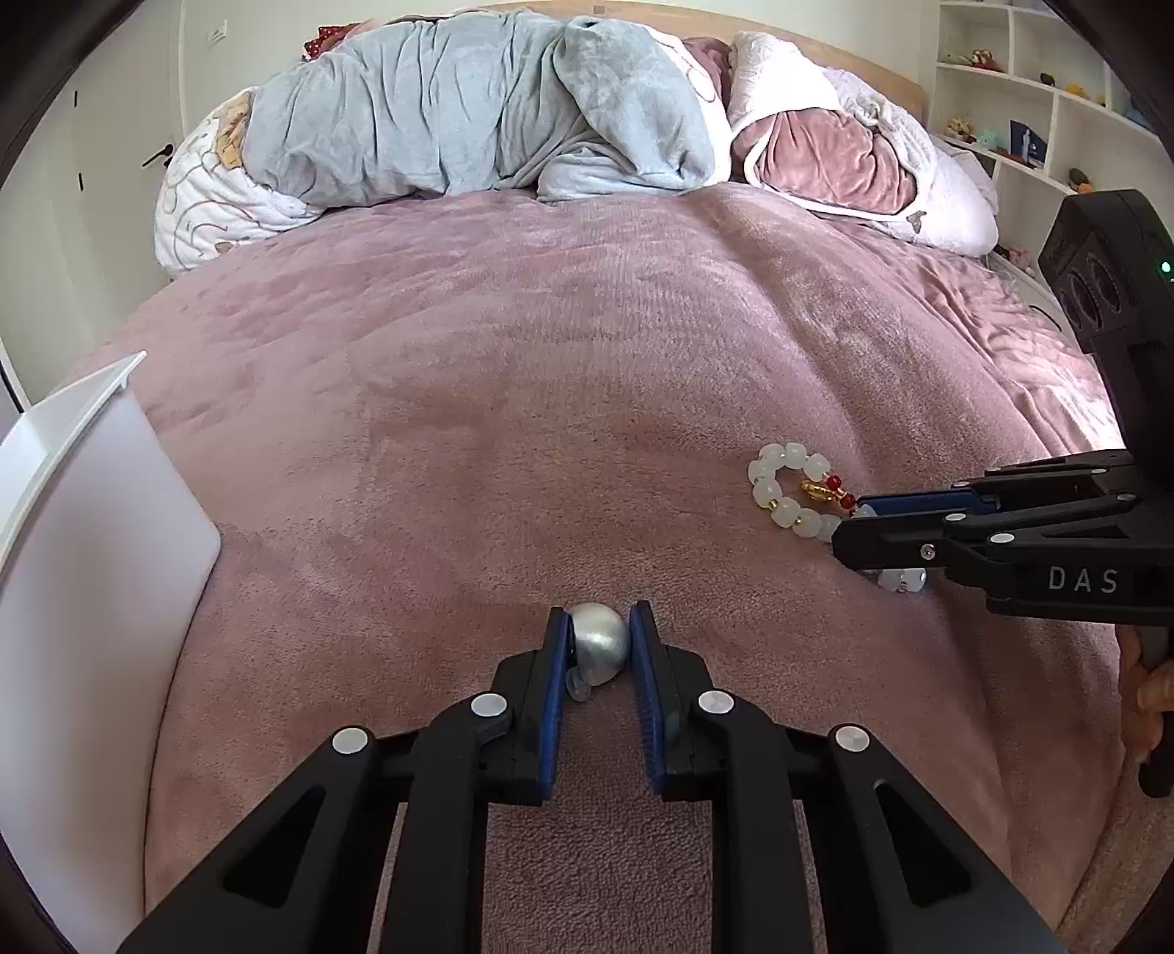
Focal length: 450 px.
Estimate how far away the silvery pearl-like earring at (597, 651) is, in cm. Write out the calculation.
Actual span ≈ 2.2 cm
Endpoints: (597, 686), (599, 603)
Span in the image = √((599 - 597)² + (686 - 603)²) = 83 px
Distance from the camera = focal length · actual span / span in the image = 450 · 2.2 / 83 = 11.9 cm
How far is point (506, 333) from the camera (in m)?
0.242
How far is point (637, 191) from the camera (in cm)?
51.2
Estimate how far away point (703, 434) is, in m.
0.175
